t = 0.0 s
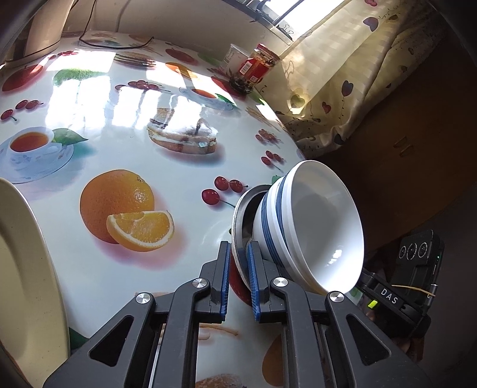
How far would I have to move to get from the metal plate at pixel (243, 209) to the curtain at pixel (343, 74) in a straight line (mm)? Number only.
686
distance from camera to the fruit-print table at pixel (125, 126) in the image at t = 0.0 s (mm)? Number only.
156
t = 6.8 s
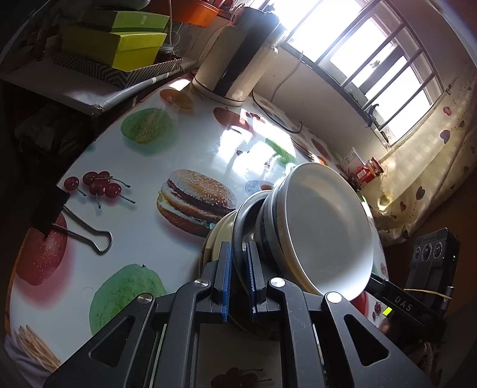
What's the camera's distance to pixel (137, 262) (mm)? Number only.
136
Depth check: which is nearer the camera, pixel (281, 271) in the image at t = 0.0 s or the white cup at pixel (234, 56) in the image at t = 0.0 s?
pixel (281, 271) in the image at t = 0.0 s
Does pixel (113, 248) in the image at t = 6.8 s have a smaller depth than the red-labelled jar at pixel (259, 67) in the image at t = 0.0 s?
yes
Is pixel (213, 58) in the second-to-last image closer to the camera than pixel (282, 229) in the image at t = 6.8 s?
no
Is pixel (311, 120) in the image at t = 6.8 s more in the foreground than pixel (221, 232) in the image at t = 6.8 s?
no
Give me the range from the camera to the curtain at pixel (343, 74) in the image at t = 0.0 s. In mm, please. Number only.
469
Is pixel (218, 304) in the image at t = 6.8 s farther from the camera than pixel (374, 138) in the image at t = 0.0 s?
no
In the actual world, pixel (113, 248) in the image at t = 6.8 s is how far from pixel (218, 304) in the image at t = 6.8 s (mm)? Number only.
117
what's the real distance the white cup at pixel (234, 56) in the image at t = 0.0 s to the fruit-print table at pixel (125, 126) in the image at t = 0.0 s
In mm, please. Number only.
376
